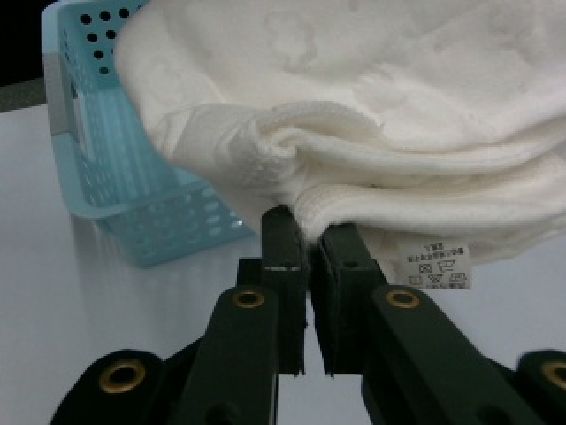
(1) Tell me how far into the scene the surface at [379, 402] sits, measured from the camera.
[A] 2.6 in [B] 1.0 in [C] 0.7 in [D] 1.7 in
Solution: A
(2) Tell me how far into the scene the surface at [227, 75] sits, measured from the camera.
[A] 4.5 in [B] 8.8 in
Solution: A
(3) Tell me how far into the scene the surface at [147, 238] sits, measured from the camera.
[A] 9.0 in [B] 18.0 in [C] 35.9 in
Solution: A
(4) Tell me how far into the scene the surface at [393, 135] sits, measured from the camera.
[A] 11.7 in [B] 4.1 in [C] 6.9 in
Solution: B
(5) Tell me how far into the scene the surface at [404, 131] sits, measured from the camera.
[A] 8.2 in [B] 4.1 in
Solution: B
